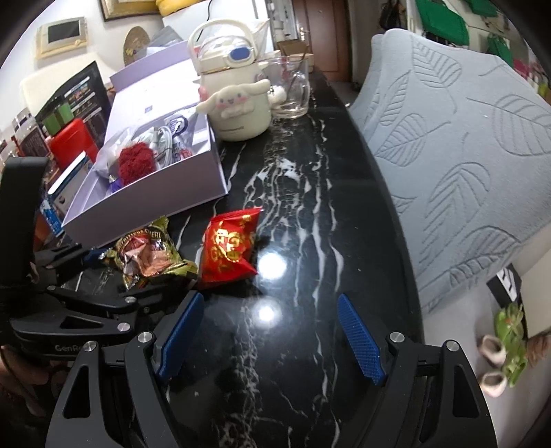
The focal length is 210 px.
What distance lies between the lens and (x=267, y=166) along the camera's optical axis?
0.251 meters

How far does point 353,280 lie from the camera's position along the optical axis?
0.497 ft

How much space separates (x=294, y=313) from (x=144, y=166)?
22.0 centimetres

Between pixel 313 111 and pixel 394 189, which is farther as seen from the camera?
pixel 313 111

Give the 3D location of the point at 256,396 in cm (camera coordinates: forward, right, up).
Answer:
(11.0, -1.0, -10.6)

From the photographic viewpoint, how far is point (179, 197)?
0.211 metres

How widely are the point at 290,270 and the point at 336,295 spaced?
1.61 inches

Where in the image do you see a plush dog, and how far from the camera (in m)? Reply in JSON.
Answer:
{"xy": [237, 99], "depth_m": 0.223}

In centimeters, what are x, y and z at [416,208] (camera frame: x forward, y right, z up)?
(24.6, 20.5, 3.7)

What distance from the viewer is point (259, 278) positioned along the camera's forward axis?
16.4cm

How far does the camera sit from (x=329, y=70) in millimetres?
2766

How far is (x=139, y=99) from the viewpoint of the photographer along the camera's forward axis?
1.073 feet

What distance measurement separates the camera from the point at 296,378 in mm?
115

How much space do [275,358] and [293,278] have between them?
6.2 centimetres

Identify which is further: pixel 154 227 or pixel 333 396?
pixel 154 227

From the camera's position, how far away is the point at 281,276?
6.41 inches

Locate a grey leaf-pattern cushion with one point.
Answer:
(465,154)

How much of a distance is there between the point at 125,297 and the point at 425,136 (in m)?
0.390

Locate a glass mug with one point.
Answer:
(289, 90)

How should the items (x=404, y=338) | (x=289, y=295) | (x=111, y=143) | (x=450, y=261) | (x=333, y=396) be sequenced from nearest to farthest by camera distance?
(x=404, y=338) < (x=333, y=396) < (x=289, y=295) < (x=450, y=261) < (x=111, y=143)
